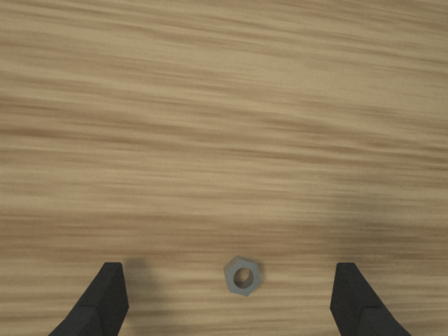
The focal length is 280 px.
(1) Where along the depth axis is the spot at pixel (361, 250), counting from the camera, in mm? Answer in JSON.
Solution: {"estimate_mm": 156}
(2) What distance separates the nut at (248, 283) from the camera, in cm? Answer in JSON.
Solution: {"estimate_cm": 14.0}
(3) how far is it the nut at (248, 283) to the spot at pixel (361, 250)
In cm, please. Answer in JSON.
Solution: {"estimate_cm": 6.8}
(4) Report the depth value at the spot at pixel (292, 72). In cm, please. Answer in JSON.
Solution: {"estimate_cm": 15.5}
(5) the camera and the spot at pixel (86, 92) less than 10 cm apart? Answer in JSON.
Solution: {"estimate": false}
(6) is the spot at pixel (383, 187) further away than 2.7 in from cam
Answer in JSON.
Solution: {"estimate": true}
